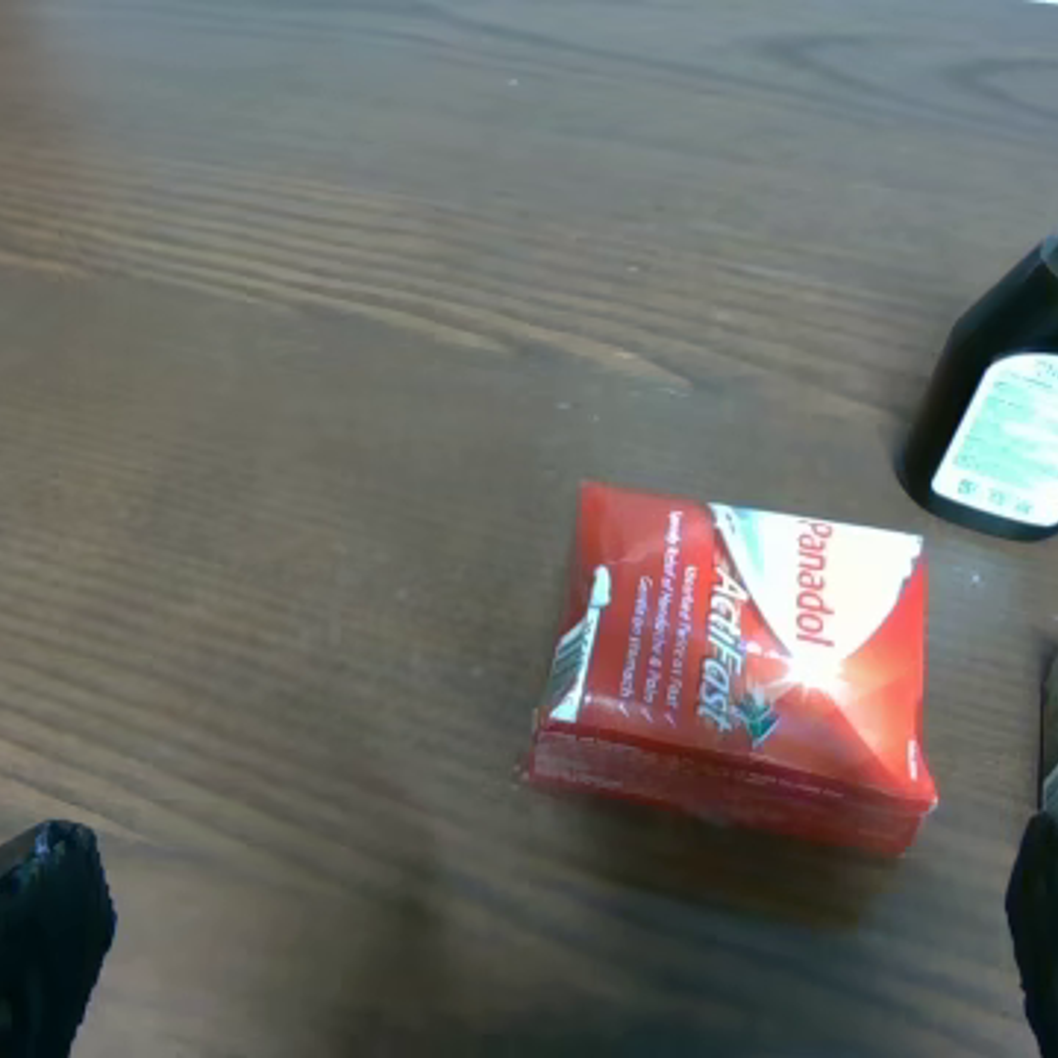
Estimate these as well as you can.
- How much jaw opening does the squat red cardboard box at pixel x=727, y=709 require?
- Roughly 8 centimetres.
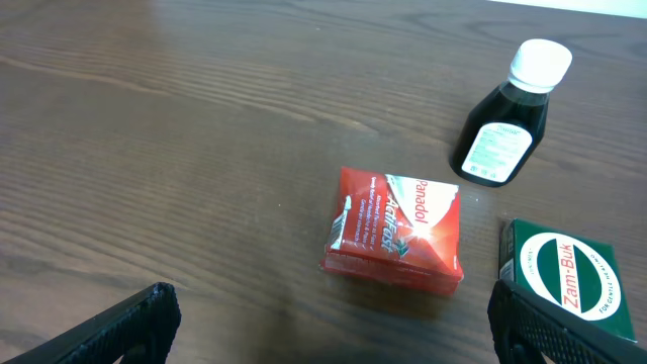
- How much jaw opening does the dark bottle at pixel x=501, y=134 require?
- Roughly 5 centimetres.
